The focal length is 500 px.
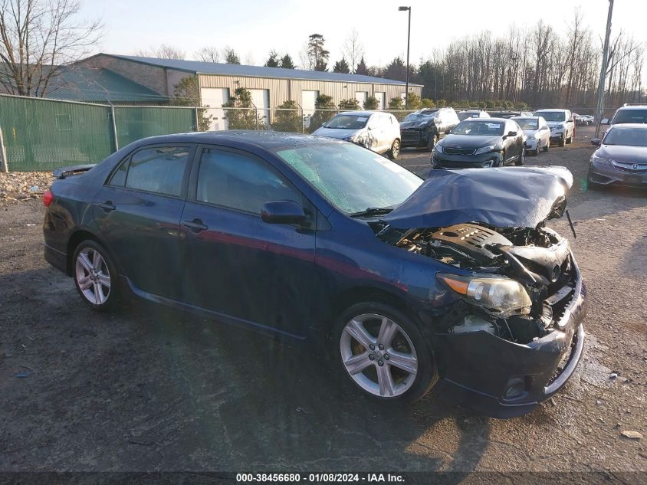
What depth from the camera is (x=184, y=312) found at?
3970 mm

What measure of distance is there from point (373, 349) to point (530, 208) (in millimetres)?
1320

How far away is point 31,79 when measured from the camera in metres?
20.3

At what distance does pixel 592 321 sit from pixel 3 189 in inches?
452

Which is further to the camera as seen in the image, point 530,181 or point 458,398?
point 530,181

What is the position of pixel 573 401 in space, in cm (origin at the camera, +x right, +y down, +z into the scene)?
(166, 106, 331)

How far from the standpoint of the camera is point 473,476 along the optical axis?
8.55ft

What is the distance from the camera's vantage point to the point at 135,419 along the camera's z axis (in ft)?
10.2

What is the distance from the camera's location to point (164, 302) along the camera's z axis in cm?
409

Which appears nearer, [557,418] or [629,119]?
[557,418]

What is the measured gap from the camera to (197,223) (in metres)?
3.80

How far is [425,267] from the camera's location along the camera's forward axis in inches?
115

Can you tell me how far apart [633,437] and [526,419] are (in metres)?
0.58

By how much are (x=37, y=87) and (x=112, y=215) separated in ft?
66.1

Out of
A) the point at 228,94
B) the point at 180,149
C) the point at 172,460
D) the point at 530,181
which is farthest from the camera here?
the point at 228,94

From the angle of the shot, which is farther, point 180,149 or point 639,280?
point 639,280

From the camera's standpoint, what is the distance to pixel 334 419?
3096mm

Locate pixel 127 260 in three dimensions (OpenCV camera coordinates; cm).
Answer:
(-169, 16, 431)

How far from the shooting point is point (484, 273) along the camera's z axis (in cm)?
290

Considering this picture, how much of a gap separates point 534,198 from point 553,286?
672 mm

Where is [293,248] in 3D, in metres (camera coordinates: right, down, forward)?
(-0.20, 0.04, 3.35)

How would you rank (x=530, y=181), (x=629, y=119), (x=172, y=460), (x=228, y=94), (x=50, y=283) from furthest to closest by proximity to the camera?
(x=228, y=94), (x=629, y=119), (x=50, y=283), (x=530, y=181), (x=172, y=460)

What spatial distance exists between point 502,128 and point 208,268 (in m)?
13.2
